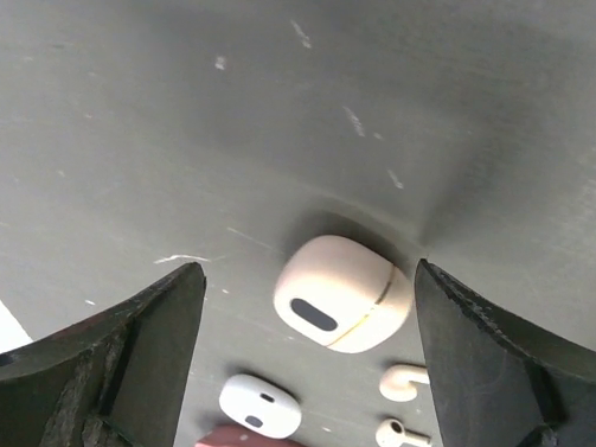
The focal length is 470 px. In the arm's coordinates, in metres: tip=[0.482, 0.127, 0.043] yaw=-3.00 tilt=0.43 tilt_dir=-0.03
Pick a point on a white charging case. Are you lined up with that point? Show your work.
White charging case: pixel (340, 293)
Going straight down, the gripper lands at: (317, 256)
Offset right in the image ≈ 0.011 m
Offset up in the image ≈ -0.008 m
Image right, in the arm's axes = (cos(yaw), sin(yaw)) = (cos(-3.00), sin(-3.00)) = (-0.990, -0.141)
Image up, in the arm's axes = (-sin(yaw), cos(yaw)) = (0.141, -0.990)
Move = offset right * image right + offset up * image up = 0.011 * (-0.990, -0.141) + (-0.008) * (0.141, -0.990) = (-0.012, 0.006) m
New position = tip + move = (0.482, 0.127) + (-0.012, 0.006) = (0.470, 0.133) m
Distance to move = sqrt((-0.012)^2 + 0.006^2) = 0.013 m
Lined up (within 0.02 m)? 0.013 < 0.02, so yes
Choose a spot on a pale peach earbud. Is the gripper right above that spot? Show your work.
Pale peach earbud: pixel (398, 382)
Going straight down, the gripper lands at: (317, 256)
Offset right in the image ≈ 0.037 m
Offset up in the image ≈ -0.088 m
Image right, in the arm's axes = (cos(yaw), sin(yaw)) = (cos(-3.00), sin(-3.00)) = (-0.990, -0.141)
Image up, in the arm's axes = (-sin(yaw), cos(yaw)) = (0.141, -0.990)
Move = offset right * image right + offset up * image up = 0.037 * (-0.990, -0.141) + (-0.088) * (0.141, -0.990) = (-0.049, 0.082) m
New position = tip + move = (0.482, 0.127) + (-0.049, 0.082) = (0.433, 0.209) m
Distance to move = sqrt((-0.049)^2 + 0.082^2) = 0.096 m
Lined up (within 0.02 m)? 0.096 >= 0.02, so no
